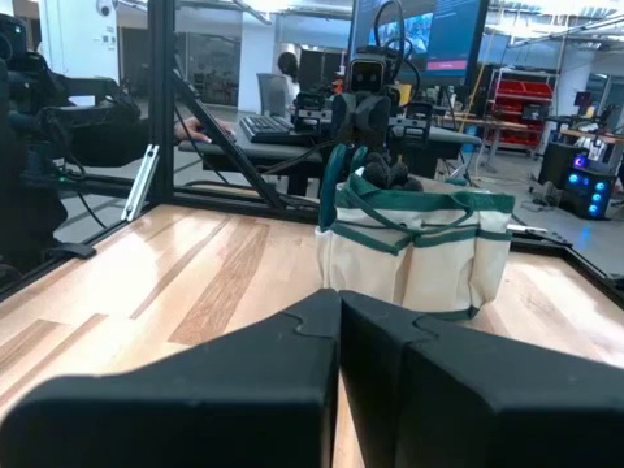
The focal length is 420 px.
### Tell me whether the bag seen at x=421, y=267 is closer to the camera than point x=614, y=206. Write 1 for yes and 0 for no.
1

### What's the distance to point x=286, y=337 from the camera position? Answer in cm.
6.4

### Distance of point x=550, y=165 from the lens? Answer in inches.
191.9

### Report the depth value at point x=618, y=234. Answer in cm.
412.0

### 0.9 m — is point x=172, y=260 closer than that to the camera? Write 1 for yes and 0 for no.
1

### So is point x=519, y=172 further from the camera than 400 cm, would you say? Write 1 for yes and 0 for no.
1

